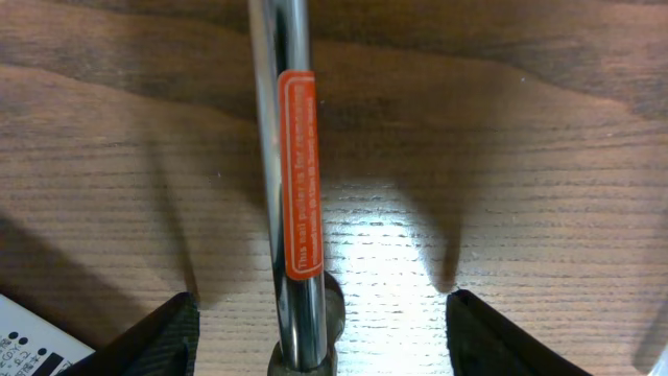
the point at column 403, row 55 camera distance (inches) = 3
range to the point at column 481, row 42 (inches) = 3
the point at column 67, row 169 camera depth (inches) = 3
